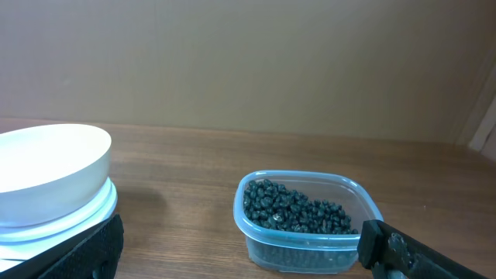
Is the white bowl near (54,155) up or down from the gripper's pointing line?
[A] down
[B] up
A
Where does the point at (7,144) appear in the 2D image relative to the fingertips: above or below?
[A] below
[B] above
B
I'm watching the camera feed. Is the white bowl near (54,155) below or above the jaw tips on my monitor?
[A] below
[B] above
B
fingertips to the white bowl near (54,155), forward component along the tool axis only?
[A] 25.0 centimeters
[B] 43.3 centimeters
A
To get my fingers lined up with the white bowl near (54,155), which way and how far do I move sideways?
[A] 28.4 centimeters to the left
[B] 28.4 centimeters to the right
A
